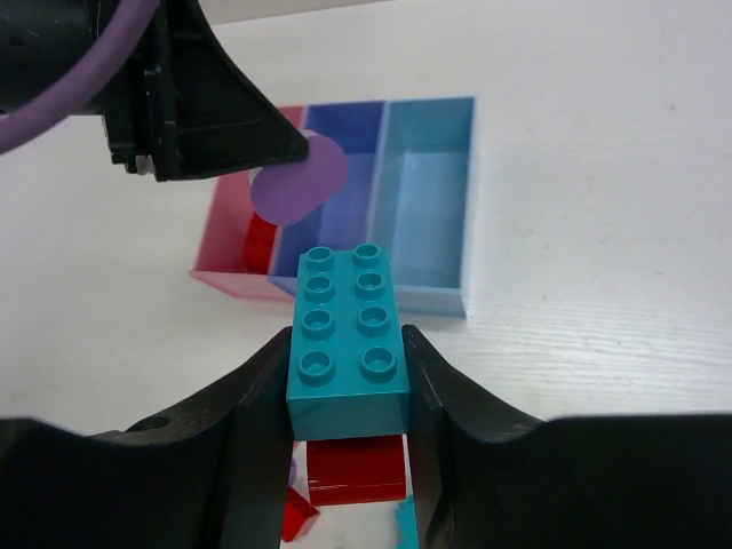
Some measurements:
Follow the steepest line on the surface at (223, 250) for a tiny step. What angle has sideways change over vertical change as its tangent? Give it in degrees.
1
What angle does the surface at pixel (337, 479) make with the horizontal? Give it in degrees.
28
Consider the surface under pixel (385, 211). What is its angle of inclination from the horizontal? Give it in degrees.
89
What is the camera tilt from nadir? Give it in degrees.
25
